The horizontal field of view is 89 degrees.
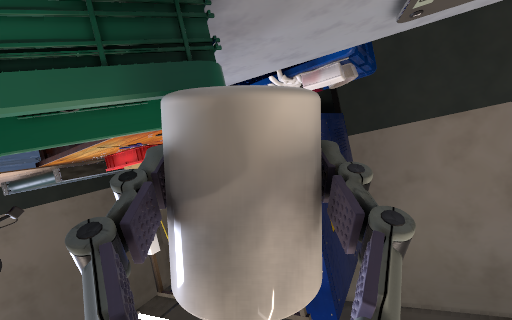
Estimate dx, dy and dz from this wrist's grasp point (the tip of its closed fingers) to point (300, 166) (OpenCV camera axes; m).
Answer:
(0.024, -0.003, -0.035)

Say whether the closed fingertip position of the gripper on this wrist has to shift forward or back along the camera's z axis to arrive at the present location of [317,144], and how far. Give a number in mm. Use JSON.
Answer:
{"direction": "back", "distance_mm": 26}

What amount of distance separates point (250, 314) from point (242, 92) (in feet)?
0.28

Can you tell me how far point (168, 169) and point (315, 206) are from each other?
66mm

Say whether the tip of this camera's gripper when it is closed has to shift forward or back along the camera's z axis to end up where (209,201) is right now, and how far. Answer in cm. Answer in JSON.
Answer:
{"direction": "back", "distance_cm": 4.0}

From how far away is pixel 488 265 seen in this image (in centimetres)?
224.6

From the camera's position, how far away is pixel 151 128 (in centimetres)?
38.1

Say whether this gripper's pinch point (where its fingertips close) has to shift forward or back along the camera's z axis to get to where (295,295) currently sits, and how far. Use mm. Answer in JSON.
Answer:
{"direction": "back", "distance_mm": 30}

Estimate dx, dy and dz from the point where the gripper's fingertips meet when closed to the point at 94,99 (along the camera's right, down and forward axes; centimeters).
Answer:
(-11.2, -5.1, 5.2)

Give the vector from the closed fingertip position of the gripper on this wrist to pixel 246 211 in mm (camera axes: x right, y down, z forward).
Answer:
(3, 13, -41)

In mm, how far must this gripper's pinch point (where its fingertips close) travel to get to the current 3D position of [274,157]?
45

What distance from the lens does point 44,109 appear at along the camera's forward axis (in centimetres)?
18.2

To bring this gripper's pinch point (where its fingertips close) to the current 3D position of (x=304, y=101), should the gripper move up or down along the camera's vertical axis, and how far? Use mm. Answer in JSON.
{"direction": "up", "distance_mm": 29}

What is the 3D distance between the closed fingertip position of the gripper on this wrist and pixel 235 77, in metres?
0.47

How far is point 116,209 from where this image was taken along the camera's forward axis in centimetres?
9.9

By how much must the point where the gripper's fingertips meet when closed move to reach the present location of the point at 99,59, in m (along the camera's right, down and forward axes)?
(-0.115, -0.084, 0.063)

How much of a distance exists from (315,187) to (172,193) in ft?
0.20

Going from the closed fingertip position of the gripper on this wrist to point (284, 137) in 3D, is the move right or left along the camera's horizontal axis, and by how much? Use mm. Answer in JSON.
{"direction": "right", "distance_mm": 17}

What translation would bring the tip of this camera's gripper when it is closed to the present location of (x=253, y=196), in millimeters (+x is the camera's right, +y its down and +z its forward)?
(5, 8, -42)

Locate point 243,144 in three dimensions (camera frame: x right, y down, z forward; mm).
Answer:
(-5, -6, 95)
